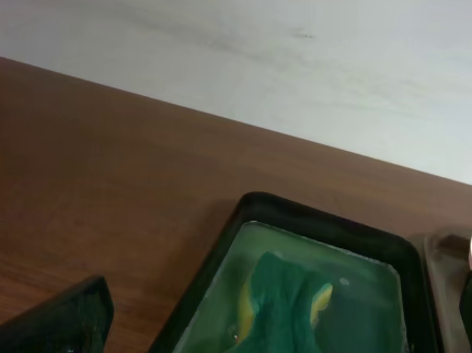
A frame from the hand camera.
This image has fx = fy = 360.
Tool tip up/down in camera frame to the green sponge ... down
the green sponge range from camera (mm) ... 281
